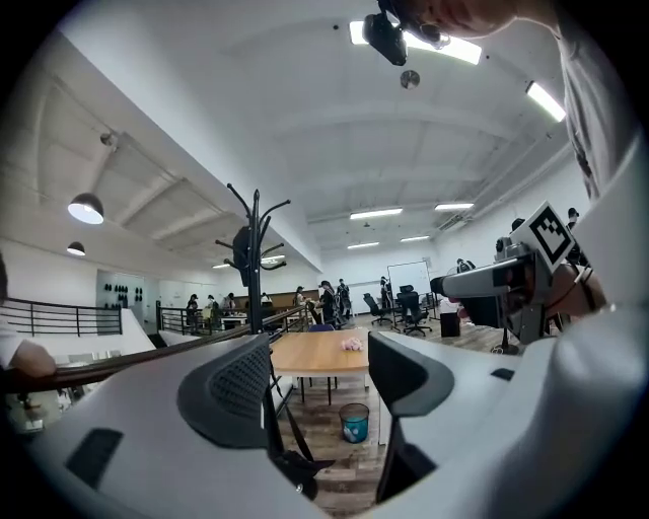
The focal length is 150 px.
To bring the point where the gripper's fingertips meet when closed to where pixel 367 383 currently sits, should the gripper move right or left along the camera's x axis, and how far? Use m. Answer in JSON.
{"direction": "right", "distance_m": 0.512}

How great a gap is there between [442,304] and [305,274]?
4.060m

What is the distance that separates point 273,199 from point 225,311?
3500 millimetres

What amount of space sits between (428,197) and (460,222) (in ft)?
5.998

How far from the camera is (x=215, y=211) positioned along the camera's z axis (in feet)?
10.567

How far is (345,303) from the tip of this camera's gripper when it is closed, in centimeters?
533.6

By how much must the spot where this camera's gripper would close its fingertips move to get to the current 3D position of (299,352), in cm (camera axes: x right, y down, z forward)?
(-18.9, 70.2, 100.1)

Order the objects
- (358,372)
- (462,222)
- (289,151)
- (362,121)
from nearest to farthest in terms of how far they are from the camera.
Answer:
(358,372)
(362,121)
(289,151)
(462,222)

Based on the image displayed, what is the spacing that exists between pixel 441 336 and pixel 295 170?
4.401 meters

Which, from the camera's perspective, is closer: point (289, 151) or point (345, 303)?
point (289, 151)

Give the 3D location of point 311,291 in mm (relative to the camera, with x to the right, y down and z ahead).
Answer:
(-352, 1116, 5097)

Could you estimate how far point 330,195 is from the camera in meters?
3.535

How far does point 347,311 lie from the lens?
5100 millimetres

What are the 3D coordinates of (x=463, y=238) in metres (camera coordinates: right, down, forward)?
(4.969, -0.700, 4.208)

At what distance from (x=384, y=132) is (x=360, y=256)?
4.062 meters

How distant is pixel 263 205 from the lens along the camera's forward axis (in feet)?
5.753

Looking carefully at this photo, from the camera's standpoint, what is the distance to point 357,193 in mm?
3531

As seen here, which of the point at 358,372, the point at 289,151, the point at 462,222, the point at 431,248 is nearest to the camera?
the point at 358,372

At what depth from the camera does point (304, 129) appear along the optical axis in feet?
6.386

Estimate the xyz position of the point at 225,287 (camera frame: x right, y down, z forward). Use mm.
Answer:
(-3426, 1025, 4862)

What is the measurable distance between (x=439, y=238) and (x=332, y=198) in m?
4.553

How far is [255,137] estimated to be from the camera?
5.084 ft

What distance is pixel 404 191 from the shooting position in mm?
3489

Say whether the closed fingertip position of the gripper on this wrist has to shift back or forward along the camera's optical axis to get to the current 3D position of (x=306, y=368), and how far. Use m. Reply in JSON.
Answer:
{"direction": "forward", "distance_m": 0.698}

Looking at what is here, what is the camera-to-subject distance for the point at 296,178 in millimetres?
2944

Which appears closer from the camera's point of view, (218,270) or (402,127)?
(402,127)

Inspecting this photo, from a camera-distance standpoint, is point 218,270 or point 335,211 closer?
point 335,211
